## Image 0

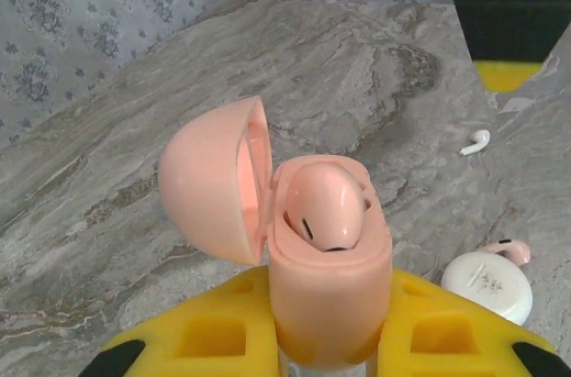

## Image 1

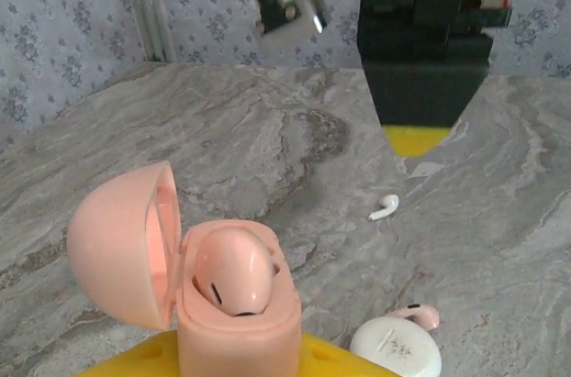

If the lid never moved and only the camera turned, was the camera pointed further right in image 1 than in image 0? yes
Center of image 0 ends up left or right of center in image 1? left
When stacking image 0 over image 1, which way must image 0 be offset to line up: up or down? down
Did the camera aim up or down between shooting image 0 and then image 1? up
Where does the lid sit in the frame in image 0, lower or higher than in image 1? higher
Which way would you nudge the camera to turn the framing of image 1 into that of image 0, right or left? left
